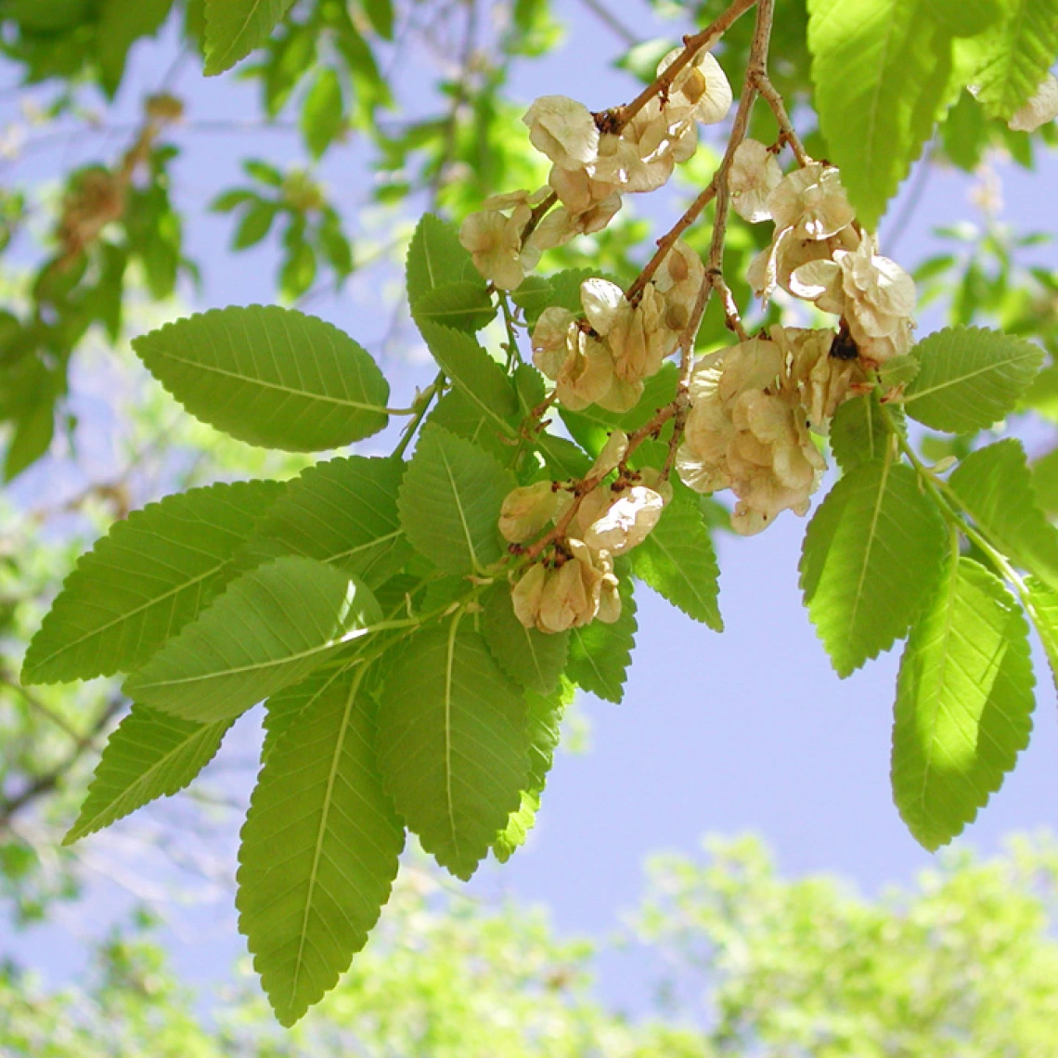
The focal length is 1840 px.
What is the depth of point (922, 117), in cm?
26.3
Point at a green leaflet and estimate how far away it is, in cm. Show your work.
Position in the image: (316, 849)
Edges: (290, 1025), (347, 675)
Size in the image = √((347 − 290)² + (1025 − 675)²) = 355 px
Actual size ≈ 6.1 cm
Distance = focal length × actual size ÷ size in the image = 1840 × 6.1 ÷ 355 = 31.6 cm
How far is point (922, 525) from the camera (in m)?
0.333
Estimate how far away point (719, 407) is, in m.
0.314
